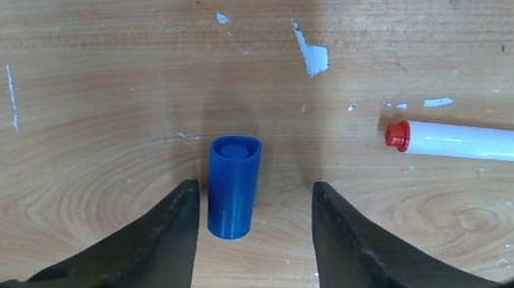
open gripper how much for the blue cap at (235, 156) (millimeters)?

Roughly 15 mm.

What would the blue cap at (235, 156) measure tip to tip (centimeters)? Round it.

I'd guess 3 cm.

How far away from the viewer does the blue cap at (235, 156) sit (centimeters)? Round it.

Roughly 14 cm from the viewpoint.

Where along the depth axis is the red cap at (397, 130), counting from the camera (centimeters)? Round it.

About 14 cm.

